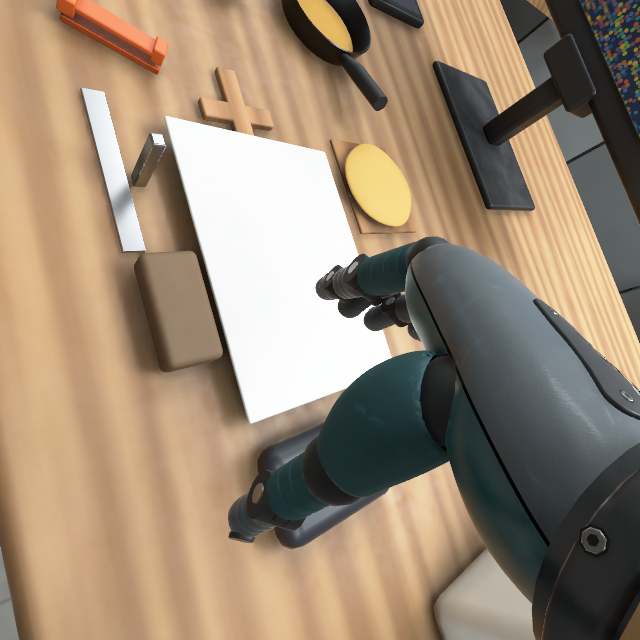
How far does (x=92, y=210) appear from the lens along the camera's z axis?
0.352m

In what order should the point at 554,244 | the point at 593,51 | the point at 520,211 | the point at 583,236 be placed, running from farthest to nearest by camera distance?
the point at 583,236 → the point at 554,244 → the point at 520,211 → the point at 593,51

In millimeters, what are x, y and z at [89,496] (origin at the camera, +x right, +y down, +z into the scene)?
(-164, 125, 294)

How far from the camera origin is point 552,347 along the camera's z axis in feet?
0.286

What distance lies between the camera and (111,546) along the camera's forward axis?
0.293 metres

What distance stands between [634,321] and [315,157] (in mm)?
2710

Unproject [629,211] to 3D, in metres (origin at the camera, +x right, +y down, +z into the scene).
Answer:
(1.798, -0.630, 2.403)

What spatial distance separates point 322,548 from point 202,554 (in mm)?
117

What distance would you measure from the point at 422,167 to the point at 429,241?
2.015 feet

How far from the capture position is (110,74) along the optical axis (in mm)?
398

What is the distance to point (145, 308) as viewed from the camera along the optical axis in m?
0.346

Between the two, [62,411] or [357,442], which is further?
[62,411]

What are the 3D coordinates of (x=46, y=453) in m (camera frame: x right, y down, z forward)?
(-0.189, 0.092, 0.286)

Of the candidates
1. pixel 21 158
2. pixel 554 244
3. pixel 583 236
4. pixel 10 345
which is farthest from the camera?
pixel 583 236

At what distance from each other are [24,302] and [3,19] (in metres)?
0.254

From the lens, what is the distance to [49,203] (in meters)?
0.333

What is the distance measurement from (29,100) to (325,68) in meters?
0.408

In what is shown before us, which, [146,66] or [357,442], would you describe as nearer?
[357,442]

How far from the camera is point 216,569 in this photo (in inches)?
12.97

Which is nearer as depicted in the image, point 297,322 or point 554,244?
point 297,322

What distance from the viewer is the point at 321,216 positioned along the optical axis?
1.647 ft

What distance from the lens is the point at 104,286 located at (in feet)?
1.115

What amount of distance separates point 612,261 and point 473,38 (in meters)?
2.075
